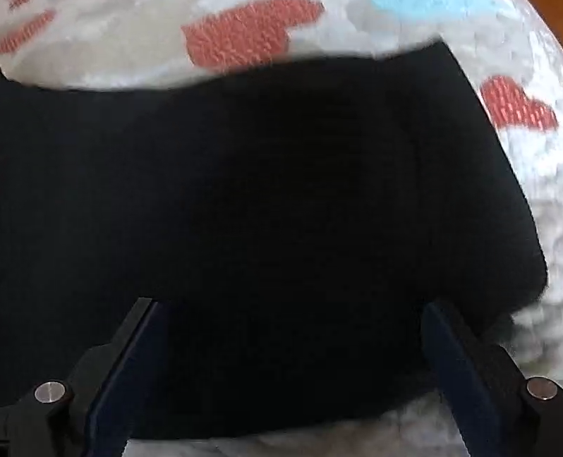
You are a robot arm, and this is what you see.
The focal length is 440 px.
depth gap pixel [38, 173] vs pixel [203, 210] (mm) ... 36
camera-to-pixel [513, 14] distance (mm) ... 240
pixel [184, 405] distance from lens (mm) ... 126
